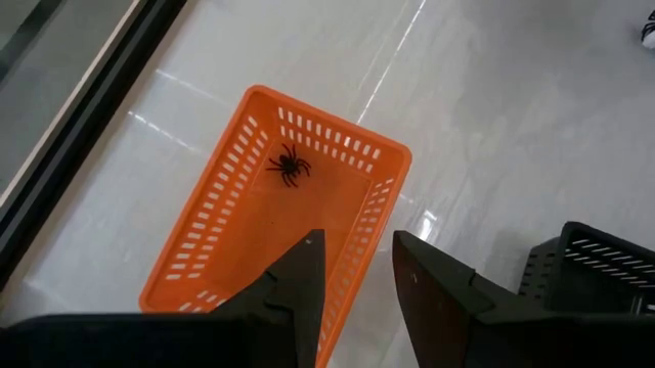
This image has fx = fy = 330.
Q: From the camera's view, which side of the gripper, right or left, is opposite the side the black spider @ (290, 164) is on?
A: right
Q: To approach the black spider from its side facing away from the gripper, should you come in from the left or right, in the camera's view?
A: left
